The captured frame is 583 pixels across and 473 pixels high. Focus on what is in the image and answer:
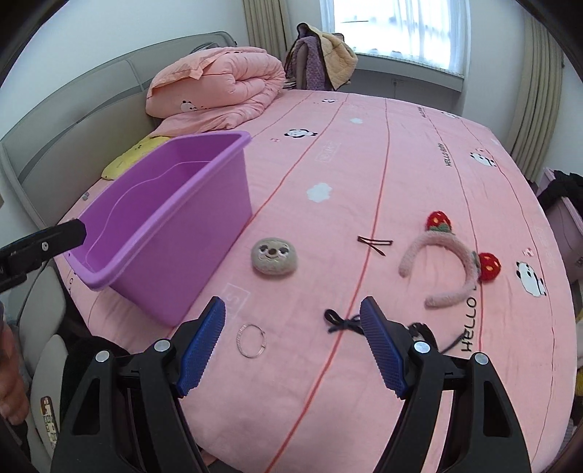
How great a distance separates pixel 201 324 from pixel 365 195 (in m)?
0.49

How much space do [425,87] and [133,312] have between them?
3116mm

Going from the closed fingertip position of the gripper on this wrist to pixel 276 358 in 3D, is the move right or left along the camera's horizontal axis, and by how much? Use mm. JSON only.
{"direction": "left", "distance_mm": 24}

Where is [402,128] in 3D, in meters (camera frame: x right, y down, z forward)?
(0.475, -0.524, 0.790)

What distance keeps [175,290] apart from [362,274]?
0.30 m

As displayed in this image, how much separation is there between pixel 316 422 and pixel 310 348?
11.0cm

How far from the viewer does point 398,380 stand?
0.209 feet

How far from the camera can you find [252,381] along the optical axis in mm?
268

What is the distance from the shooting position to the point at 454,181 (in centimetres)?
52.4

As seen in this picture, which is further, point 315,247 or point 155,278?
point 315,247

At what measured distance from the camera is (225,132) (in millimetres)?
383

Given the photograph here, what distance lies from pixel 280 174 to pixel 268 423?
0.57 meters

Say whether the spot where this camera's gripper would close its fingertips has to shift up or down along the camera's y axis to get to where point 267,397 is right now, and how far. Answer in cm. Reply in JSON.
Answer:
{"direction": "down", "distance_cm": 16.4}

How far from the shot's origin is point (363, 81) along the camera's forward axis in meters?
2.08

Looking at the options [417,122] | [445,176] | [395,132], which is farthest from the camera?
[417,122]

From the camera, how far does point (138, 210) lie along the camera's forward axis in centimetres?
40.4

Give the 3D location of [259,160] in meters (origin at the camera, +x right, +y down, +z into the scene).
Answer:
(-0.106, -0.277, 0.664)

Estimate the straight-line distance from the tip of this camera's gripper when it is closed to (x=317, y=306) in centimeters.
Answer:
21.7

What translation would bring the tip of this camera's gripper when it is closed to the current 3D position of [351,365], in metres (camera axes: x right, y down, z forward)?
(0.080, 0.125, 0.143)

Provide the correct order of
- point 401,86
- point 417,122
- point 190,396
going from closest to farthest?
1. point 190,396
2. point 417,122
3. point 401,86

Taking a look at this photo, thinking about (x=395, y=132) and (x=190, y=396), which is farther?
(x=395, y=132)

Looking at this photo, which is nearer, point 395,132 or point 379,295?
point 379,295

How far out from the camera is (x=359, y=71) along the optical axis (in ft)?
6.48

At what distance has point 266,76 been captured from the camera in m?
1.04

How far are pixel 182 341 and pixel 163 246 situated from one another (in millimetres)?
219

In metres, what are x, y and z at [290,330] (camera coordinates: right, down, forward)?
(-0.004, 0.121, 0.316)

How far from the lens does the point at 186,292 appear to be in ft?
1.08
